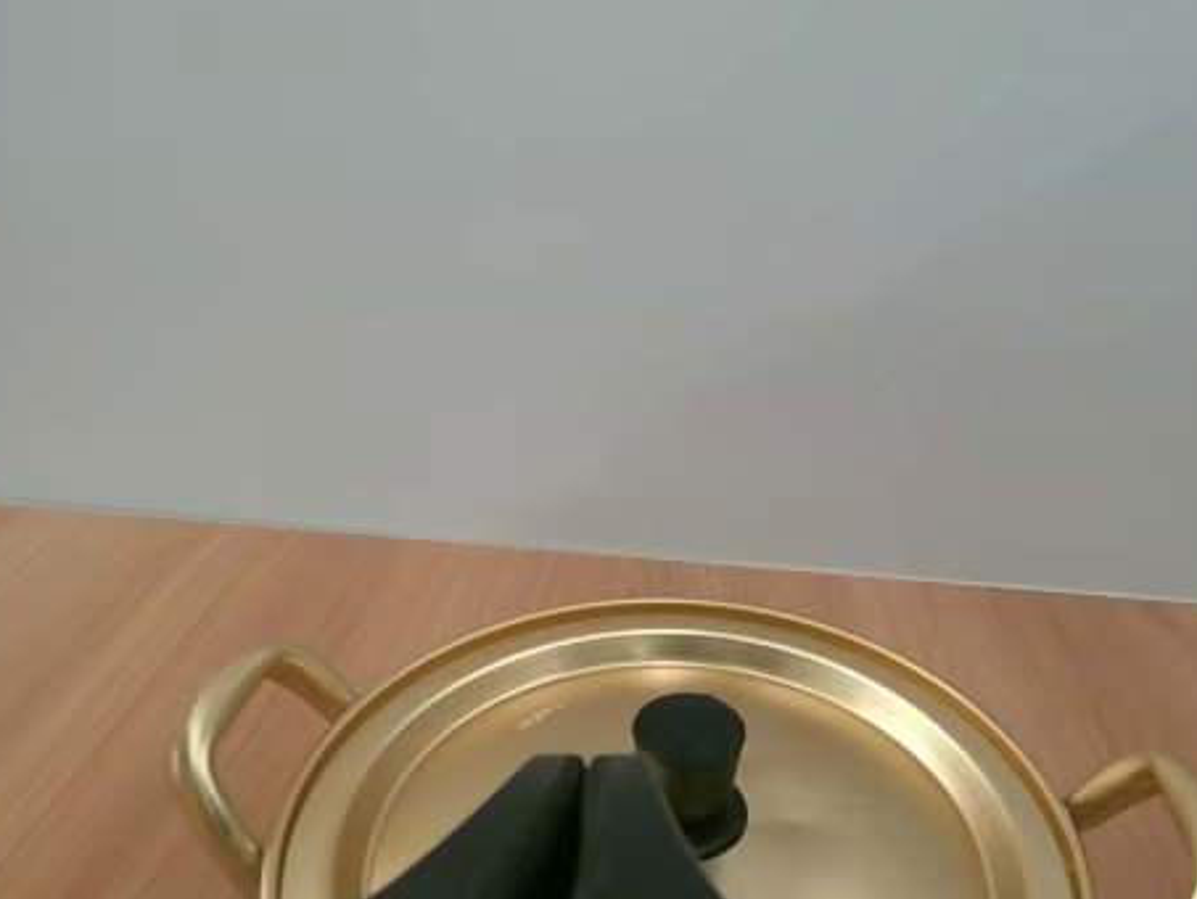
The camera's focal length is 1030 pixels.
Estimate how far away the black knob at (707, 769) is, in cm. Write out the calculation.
Real size ≈ 3.2 cm
Endpoints: (670, 697), (741, 833)
Size in pixels = √((741 - 670)² + (833 - 697)²) = 153 px
Depth = focal length × real size / size in pixels = 1030 × 3.2 / 153 = 21.5 cm
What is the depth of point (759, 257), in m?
0.381
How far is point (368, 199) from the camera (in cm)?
37.5
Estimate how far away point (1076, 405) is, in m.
0.405
